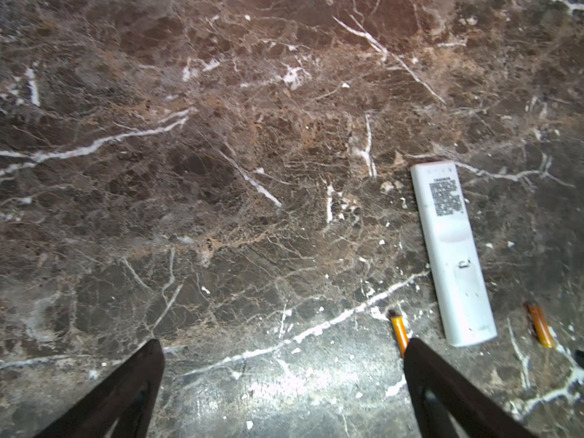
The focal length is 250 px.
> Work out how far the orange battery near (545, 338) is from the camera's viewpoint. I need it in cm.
about 27 cm
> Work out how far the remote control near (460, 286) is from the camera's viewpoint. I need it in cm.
about 25 cm
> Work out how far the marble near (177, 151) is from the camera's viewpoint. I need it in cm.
about 26 cm
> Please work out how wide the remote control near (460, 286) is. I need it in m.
about 0.05 m
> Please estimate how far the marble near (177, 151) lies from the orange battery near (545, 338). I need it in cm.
about 44 cm
